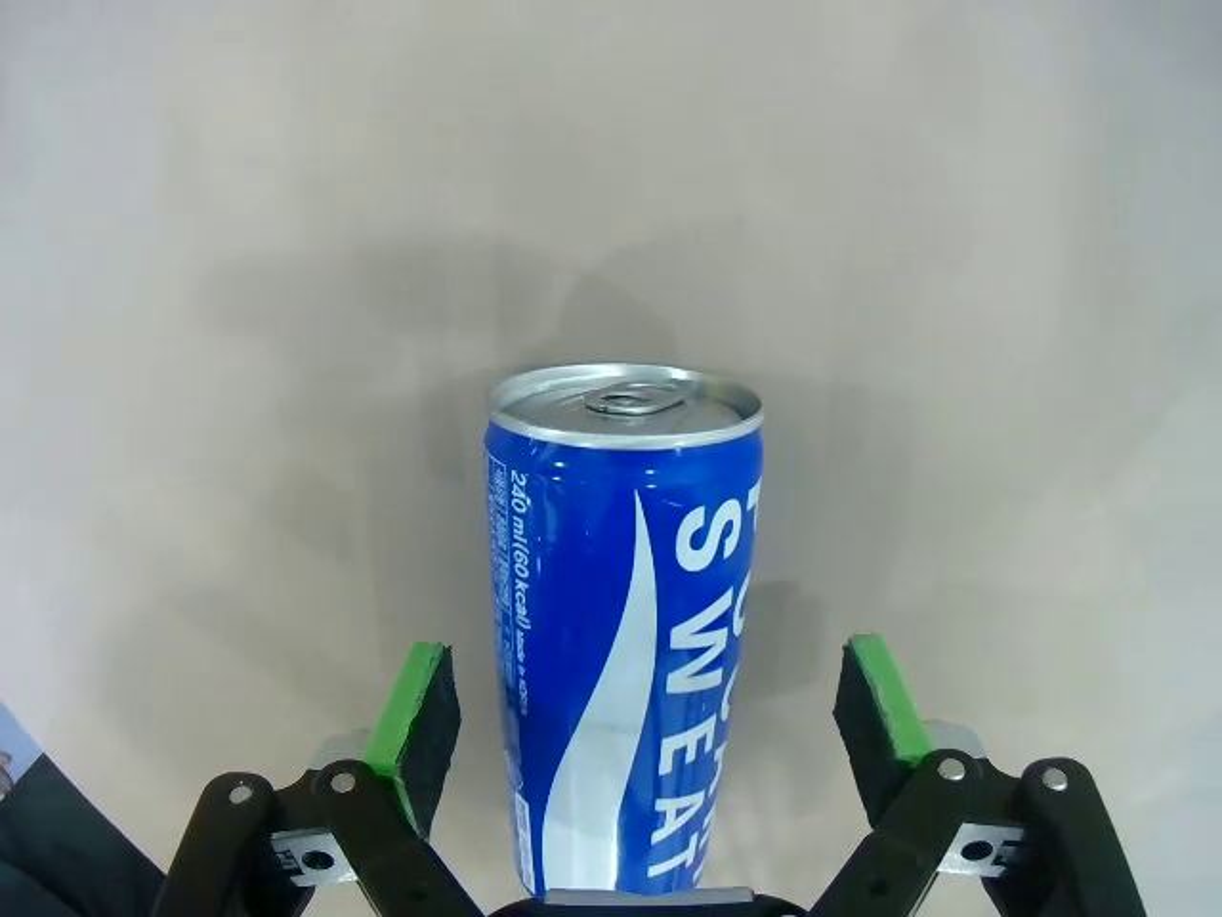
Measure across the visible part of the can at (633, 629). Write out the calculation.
True size ≈ 4.4 cm
Edges: (497, 629), (741, 629)
Size in pixels = 741 - 497 = 244 px
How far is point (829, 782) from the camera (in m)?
0.185
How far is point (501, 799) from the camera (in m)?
0.199
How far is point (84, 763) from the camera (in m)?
0.234
